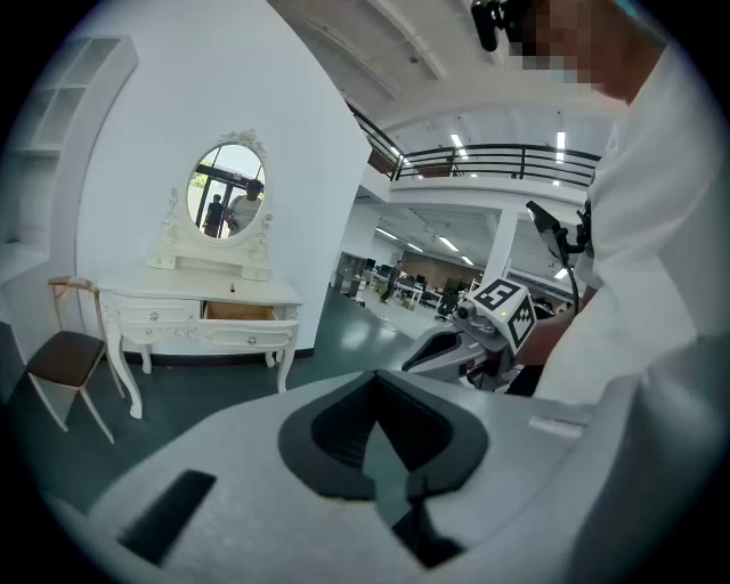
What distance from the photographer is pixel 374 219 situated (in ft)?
15.54

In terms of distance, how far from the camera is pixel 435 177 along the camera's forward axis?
2875 millimetres

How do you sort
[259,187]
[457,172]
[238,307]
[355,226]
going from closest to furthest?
[238,307] < [259,187] < [457,172] < [355,226]

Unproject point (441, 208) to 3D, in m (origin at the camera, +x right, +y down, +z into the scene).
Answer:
(1.435, -1.640, 3.050)

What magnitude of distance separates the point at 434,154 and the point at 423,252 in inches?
133.53

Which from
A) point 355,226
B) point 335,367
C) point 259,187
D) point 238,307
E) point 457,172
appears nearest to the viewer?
point 238,307

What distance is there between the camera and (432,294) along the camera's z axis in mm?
5838

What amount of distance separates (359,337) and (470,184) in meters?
3.07

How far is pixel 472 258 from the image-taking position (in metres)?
5.26

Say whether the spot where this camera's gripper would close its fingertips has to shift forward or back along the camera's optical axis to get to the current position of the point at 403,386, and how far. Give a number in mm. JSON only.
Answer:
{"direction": "back", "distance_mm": 23}

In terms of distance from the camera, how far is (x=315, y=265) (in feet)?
4.52

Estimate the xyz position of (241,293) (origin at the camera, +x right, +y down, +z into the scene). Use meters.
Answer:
(-0.623, 0.013, 0.726)

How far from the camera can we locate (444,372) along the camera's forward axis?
0.18 meters

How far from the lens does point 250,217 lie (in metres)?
0.94

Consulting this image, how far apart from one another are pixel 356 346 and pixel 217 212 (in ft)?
6.76

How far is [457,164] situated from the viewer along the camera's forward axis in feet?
9.02

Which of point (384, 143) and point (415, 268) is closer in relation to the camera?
point (384, 143)

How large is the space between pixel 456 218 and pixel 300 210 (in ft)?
11.39

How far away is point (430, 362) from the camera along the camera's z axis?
0.648ft

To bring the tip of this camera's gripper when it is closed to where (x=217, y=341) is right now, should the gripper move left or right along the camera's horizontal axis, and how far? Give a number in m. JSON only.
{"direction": "left", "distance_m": 0.579}

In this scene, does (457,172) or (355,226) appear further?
(355,226)

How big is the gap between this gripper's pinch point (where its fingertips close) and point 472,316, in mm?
168

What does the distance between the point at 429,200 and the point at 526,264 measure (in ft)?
9.69

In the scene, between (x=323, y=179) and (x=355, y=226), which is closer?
(x=323, y=179)

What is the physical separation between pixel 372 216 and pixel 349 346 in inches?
148.82

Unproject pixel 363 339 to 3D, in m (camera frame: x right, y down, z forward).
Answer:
(-0.087, 0.724, 2.518)

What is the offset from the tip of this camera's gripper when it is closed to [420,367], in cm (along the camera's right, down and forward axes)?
(5.4, 4.0, 8.4)
